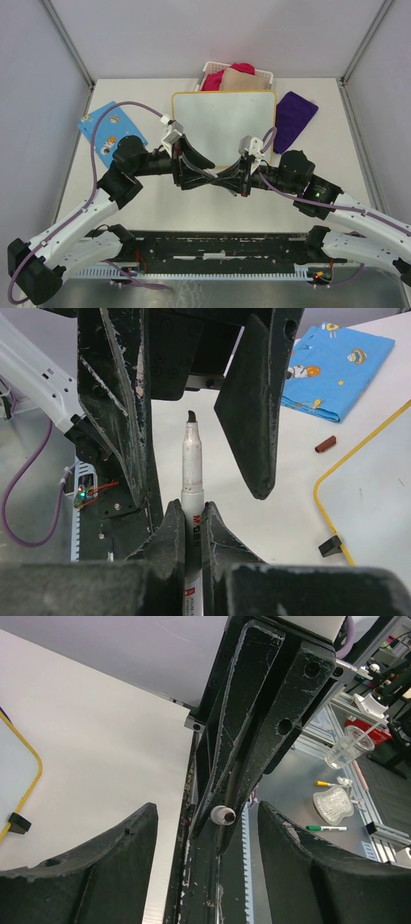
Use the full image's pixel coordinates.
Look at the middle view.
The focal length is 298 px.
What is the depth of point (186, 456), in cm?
12.3
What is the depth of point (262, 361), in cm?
13.8
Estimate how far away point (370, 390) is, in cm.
57.6
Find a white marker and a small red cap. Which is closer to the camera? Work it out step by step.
White marker: at (192, 459), depth ≈ 12.3 cm
Small red cap: at (324, 444), depth ≈ 50.6 cm
Depths: 12.3 < 50.6
Closer to the camera: white marker
